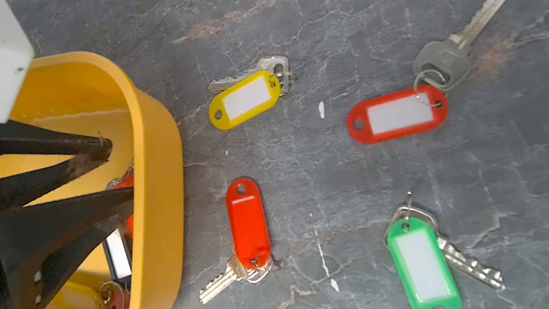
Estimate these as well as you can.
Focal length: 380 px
Working rightmost-first in the camera view, which should be grasped before the other, the red-tagged key located at (413, 111) or the yellow-tagged key located at (250, 96)?
A. the yellow-tagged key
B. the red-tagged key
B
If someone named the wrong side of the red-tagged key located at (413, 111) for the red plastic tag located at (243, 196) from the camera's view, which side would the error say: right or left?
A. left
B. right
B
